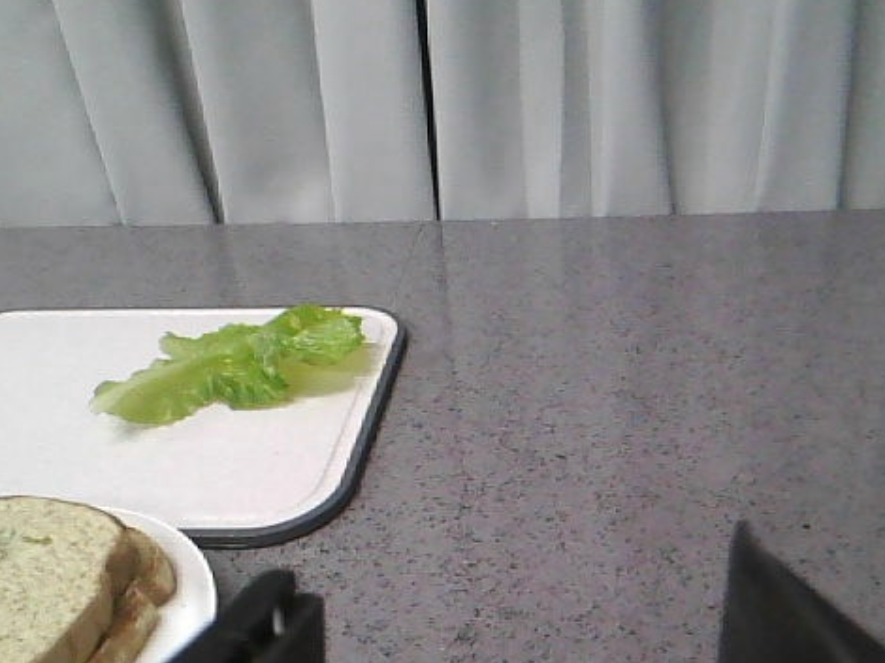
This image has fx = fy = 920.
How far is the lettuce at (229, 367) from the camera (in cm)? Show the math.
Real size: about 15.1 cm
Opposite edges: (94, 396), (361, 339)
Size in the image = sqrt((361 - 94)^2 + (396 - 339)^2) = 273 px
Distance from the camera = focal length * real size / size in the image = 920 * 15.1 / 273 = 50.9 cm
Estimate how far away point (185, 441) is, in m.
0.511
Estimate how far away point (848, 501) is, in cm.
44.7
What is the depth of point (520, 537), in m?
0.435
